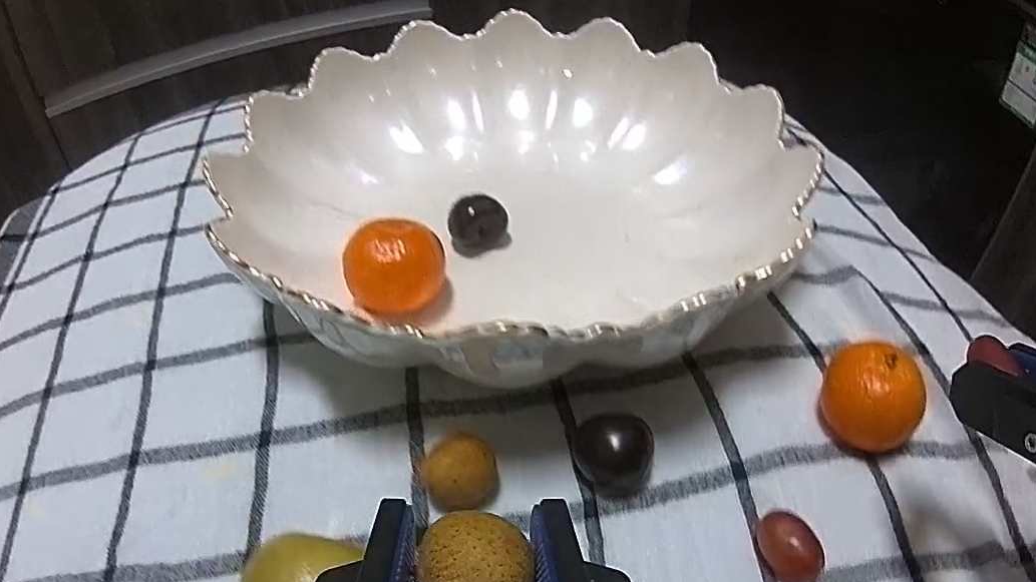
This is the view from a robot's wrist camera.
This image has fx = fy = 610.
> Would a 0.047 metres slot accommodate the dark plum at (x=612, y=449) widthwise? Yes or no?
Yes
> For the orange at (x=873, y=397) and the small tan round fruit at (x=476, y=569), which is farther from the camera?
The orange
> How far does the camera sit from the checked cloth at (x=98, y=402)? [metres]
0.249 metres
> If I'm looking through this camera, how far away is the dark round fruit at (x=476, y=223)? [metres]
0.280 metres
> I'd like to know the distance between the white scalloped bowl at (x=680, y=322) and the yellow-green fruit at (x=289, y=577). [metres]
0.136 metres
